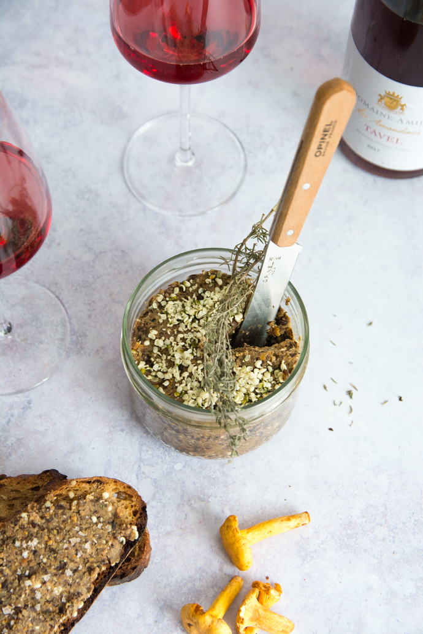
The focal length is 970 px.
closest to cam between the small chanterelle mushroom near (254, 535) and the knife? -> knife
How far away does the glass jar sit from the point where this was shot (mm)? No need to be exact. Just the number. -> 554
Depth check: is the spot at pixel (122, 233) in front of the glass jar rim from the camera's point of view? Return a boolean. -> false
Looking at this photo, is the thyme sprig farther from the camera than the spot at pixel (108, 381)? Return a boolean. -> false
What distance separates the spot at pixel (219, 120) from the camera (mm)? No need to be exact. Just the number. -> 731
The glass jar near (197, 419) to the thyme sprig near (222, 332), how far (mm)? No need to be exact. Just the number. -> 52
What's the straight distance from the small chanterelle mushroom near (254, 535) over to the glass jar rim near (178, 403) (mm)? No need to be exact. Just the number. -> 110
